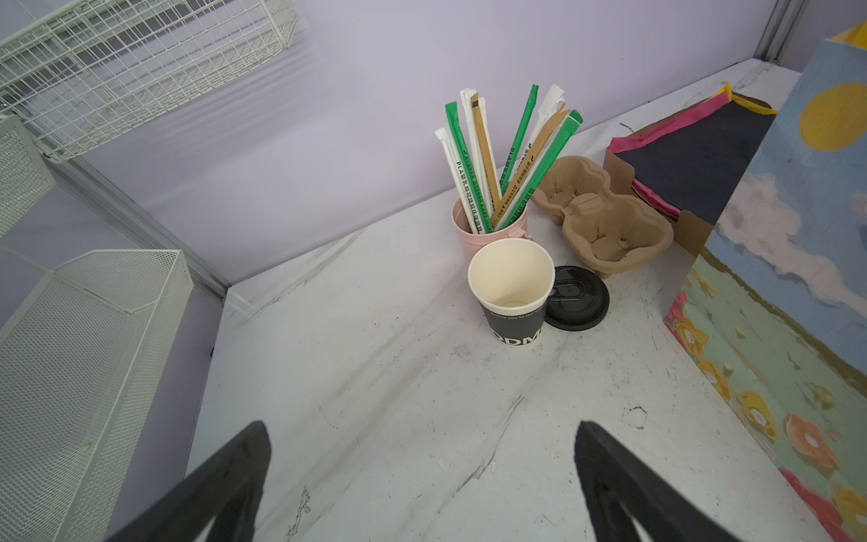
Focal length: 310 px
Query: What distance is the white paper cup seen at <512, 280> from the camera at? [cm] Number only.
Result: 36.4
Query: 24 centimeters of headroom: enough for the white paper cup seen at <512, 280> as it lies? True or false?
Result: true
